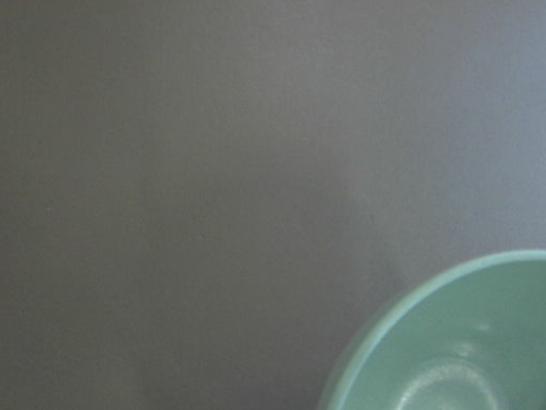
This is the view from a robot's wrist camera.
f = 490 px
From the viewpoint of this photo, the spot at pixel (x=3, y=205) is 20cm away.
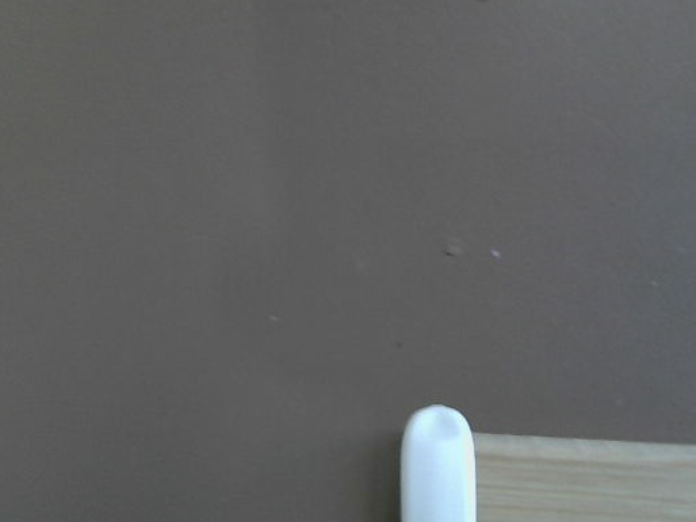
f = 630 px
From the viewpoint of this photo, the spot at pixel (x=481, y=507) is 21cm away.
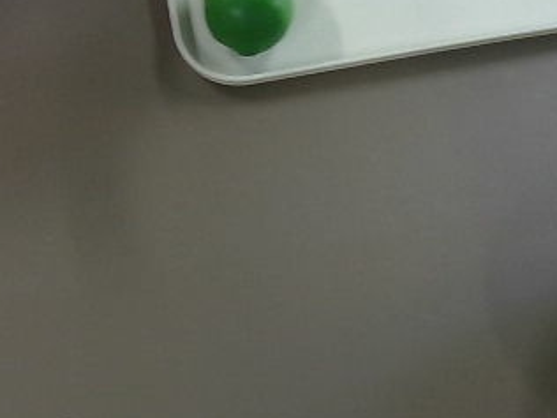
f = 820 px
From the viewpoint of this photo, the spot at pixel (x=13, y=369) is 39cm away.
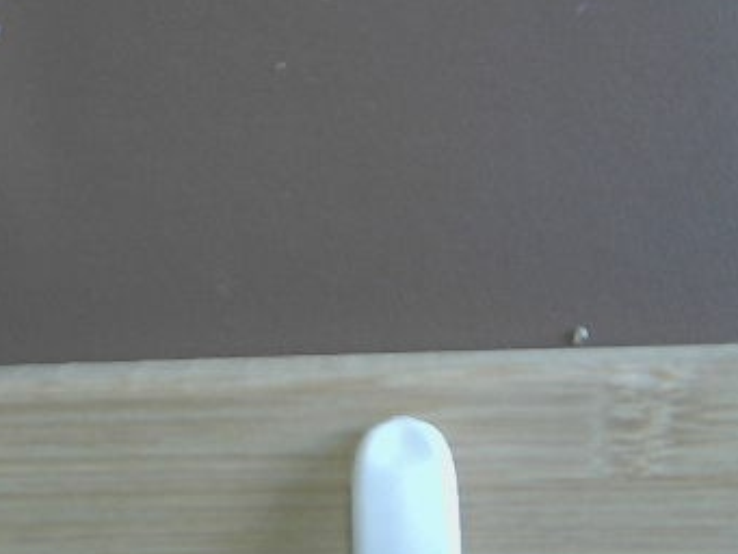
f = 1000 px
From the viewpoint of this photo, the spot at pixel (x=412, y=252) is 19cm away.
